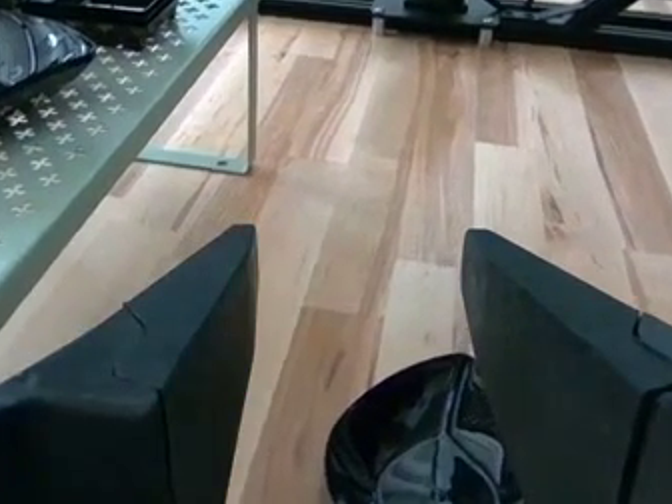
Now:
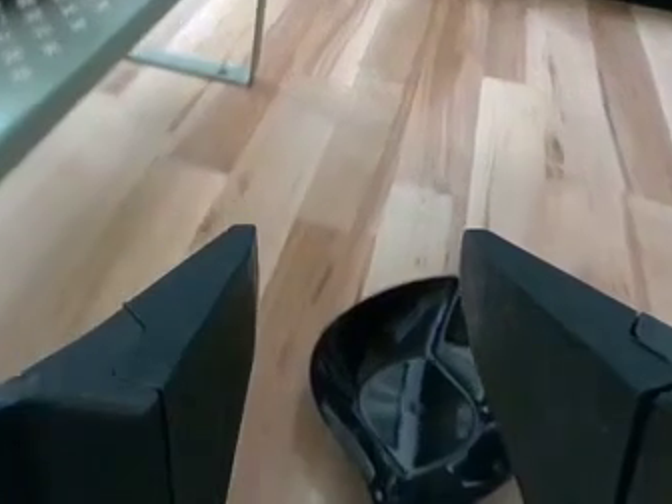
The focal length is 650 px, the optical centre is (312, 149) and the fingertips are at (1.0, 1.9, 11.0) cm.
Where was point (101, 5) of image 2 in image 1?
[95, 130]
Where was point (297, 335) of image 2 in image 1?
[311, 424]
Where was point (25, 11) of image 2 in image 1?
[24, 143]
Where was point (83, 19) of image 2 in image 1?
[78, 146]
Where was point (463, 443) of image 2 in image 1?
out of view
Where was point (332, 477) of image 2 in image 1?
out of view
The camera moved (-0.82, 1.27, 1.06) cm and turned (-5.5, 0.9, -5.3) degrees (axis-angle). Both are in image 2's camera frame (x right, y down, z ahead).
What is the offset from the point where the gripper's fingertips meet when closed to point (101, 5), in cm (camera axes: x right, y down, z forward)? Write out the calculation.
Match in image 1: (95, 130)
Lens distortion: small
With the camera's turn undone = (95, 130) rotated by (5.5, -0.9, 5.3) degrees = (87, 46)
Disparity in y = 46 - 5 = 41 px
Pixels from centre = 46 - 149 = -103 px
Depth = (focal length · move down - pixels from centre · move ahead) / disparity = (650 · 1.27 - (-103) · 1.06) / 41 = (825.5 - (-109.18)) / 41 = 934.68 / 41 = 22.8 cm
Right of the camera = (x - centre x) · depth / focal length = (101 - 312) · 22.8 / 650 = -7.4 cm
Down from the camera = (y - centre y) · depth / focal length = (5 - 149) · 22.8 / 650 = -5.1 cm
From the fingertips = (right, down, depth) - fingertips = (-7.4, -5.1, 22.8) - (1.0, 1.9, 11.0) = (-8.4, -7.0, 11.8) cm
Between the fingers? no
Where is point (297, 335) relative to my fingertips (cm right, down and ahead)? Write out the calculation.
Match in image 1: (311, 424)
Lens distortion: small, but the parallax is too slight for a reliable depth
Depth by eye ≈ 28.6 cm
Right of the camera = (x - centre x) · depth / focal length = (297 - 312) · 28.6 / 650 = -0.7 cm
Down from the camera = (y - centre y) · depth / focal length = (335 - 149) · 28.6 / 650 = 8.2 cm
From the fingertips = (right, down, depth) - fingertips = (-0.7, 8.2, 28.6) - (1.0, 1.9, 11.0) = (-1.7, 6.3, 17.6) cm
Between the fingers? no
